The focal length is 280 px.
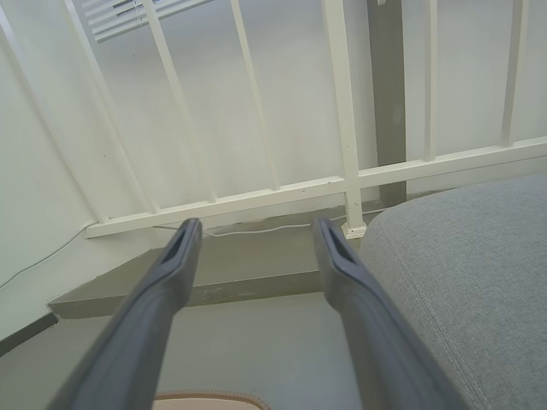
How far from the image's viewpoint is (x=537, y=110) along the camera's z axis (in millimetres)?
728

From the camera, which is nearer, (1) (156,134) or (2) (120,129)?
(2) (120,129)

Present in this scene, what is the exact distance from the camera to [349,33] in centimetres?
82.9

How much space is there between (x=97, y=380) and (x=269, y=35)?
934mm

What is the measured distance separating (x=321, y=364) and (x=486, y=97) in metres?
0.780

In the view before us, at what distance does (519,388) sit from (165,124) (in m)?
1.020

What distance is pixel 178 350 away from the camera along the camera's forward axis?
68.1cm

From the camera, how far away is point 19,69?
2.220ft

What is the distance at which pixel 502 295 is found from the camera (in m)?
0.261

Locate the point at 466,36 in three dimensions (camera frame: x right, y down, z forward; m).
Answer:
(0.472, -0.412, 0.705)

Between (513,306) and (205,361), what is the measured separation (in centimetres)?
60.0

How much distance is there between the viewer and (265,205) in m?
0.800

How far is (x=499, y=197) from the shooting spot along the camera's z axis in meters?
0.378

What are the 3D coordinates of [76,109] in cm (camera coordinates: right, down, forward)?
(-59.8, -29.3, 79.0)

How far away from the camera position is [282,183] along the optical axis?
3.337ft

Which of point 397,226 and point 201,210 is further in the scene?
point 201,210

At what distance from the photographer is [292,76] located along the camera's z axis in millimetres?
874

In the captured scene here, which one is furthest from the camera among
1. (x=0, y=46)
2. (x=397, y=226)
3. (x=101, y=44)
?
(x=101, y=44)

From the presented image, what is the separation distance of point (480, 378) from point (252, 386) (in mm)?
464

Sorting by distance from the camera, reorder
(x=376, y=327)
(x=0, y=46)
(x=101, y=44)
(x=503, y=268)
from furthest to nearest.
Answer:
(x=101, y=44) → (x=0, y=46) → (x=503, y=268) → (x=376, y=327)

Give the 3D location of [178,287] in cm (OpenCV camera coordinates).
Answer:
(-2.8, 2.5, 8.2)

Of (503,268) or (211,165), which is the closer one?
(503,268)

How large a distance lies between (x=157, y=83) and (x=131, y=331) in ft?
3.290
